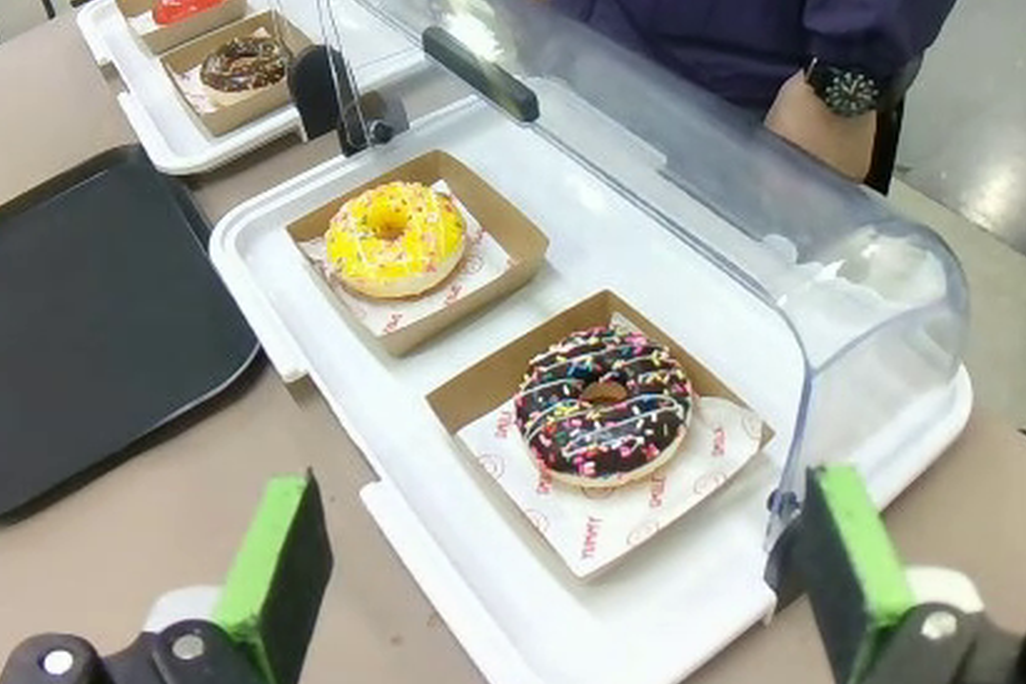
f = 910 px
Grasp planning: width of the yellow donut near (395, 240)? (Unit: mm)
92
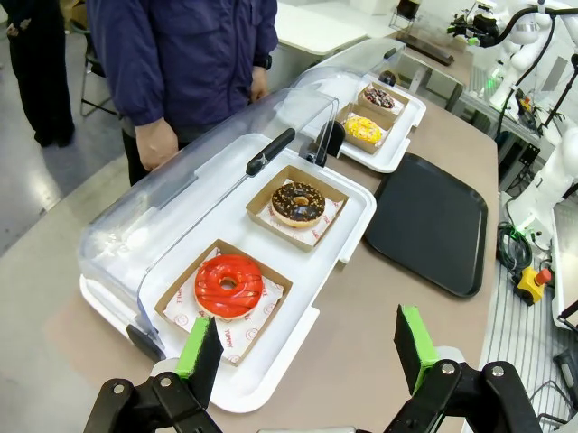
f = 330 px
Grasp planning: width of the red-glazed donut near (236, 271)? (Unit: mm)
91
